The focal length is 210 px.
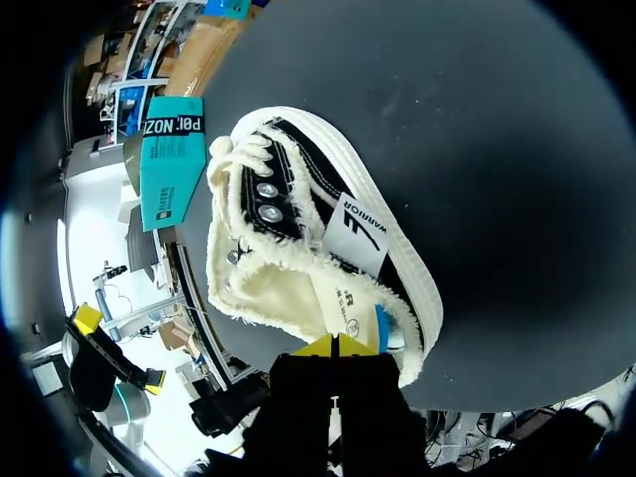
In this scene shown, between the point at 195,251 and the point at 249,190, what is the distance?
547mm

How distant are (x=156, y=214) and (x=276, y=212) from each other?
56.8 centimetres

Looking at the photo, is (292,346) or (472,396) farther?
(292,346)

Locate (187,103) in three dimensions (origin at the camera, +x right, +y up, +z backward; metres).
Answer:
(-0.343, 0.355, -0.311)

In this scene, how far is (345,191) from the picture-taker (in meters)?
0.13

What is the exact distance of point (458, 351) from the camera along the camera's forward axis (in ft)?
0.43

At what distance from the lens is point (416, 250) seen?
141 millimetres

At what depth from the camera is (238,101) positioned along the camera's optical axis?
0.25 meters

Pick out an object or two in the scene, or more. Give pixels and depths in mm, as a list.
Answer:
- shoe (299, 229): 97 mm

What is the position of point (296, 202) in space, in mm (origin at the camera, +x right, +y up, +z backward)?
(-18, 27, -107)

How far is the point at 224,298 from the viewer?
12.2 cm

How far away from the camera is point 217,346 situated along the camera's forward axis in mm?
1068

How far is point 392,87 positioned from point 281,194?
121mm

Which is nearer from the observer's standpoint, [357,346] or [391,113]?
[357,346]

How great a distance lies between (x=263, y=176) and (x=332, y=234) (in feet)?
0.17

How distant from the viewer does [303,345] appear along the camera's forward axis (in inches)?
10.19

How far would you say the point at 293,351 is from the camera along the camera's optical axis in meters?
0.28

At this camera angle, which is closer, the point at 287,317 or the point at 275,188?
the point at 275,188
